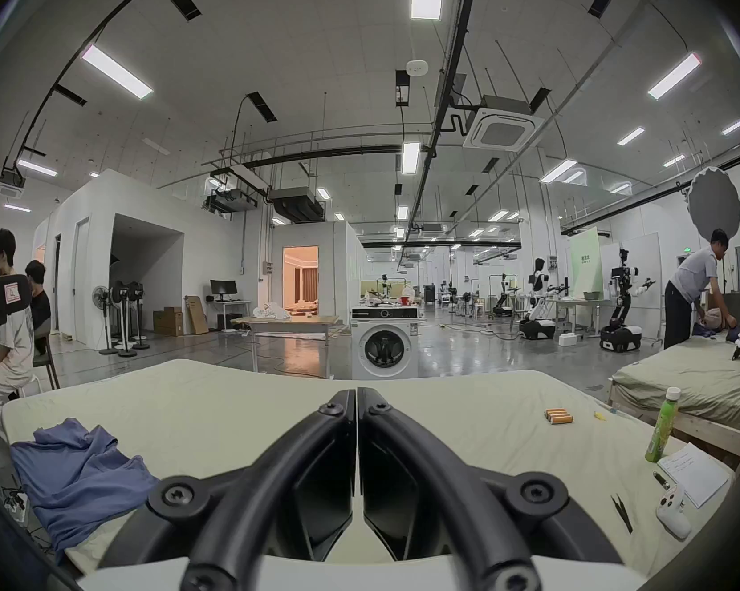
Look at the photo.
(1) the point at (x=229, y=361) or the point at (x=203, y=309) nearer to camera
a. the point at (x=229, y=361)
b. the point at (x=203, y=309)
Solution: a
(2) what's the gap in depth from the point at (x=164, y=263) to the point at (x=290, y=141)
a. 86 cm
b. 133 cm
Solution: b
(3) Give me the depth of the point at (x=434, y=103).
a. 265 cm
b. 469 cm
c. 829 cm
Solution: b
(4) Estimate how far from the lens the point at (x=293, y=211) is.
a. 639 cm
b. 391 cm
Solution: a
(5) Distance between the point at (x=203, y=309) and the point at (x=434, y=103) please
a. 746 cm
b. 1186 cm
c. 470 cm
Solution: a
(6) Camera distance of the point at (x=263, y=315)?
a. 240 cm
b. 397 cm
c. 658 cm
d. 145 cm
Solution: a
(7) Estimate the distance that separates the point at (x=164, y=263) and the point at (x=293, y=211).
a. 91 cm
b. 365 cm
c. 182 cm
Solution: b
